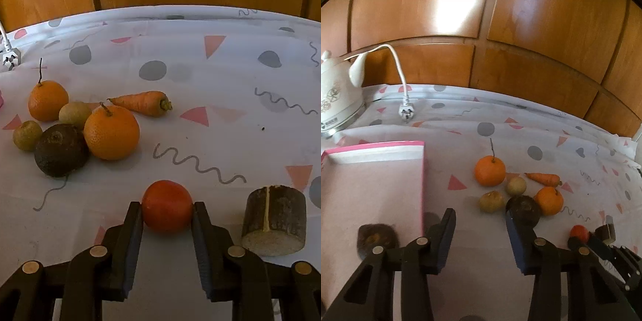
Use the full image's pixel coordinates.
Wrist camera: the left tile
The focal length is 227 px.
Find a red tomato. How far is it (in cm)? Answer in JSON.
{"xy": [167, 209], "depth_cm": 11.1}
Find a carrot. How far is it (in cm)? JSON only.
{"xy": [143, 102], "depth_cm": 18.0}
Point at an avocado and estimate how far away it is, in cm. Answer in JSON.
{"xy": [60, 150], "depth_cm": 14.2}
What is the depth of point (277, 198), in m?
0.10
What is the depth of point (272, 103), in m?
0.19
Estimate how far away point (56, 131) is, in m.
0.15
